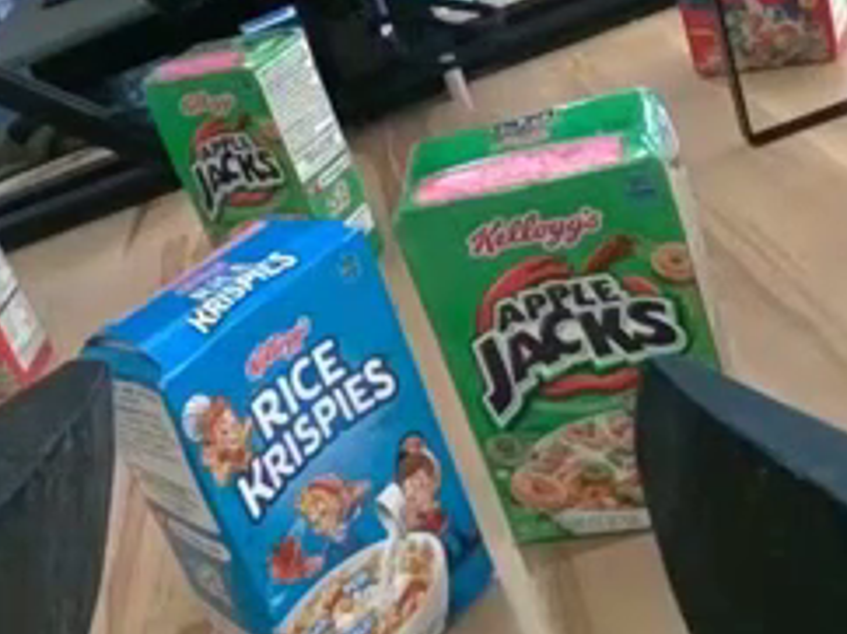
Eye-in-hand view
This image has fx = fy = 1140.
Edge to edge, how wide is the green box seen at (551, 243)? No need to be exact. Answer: The green box seen at (551, 243) measures 69 millimeters across.
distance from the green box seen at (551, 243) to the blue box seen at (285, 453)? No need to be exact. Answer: The green box seen at (551, 243) and the blue box seen at (285, 453) sit about 87 millimeters from each other.
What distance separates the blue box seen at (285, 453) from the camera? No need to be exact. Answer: The camera is separated from the blue box seen at (285, 453) by 287 millimeters.
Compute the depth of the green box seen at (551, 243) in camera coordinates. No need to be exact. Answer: The green box seen at (551, 243) is at a depth of 294 millimeters.
